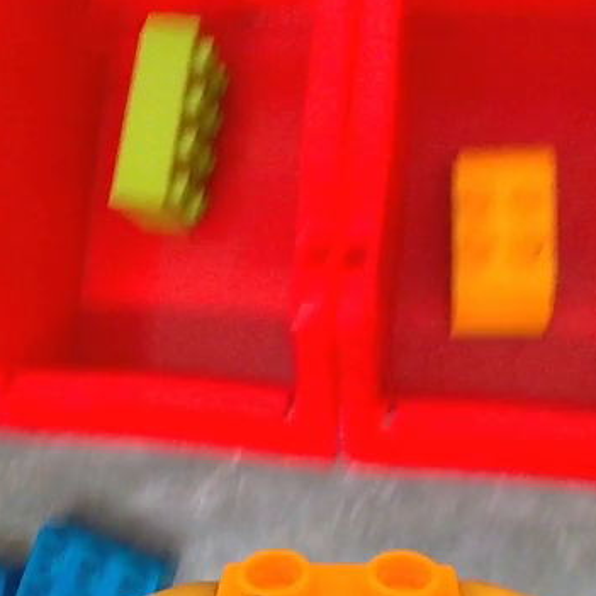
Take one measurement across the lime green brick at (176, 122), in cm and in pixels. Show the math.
Real span ≈ 3.2 cm
Opposite edges: (125, 114), (215, 129)
Span in the image = √((215 - 125)² + (129 - 114)²) = 91 px
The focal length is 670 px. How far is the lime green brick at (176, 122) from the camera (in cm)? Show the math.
Distance from the camera = focal length · real span / span in the image = 670 · 3.2 / 91 = 23.6 cm
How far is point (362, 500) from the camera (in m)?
0.240
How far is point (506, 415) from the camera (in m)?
0.192
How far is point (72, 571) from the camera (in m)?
0.233
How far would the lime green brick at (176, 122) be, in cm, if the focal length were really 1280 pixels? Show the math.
Distance from the camera = focal length · real span / span in the image = 1280 · 3.2 / 91 = 45.0 cm
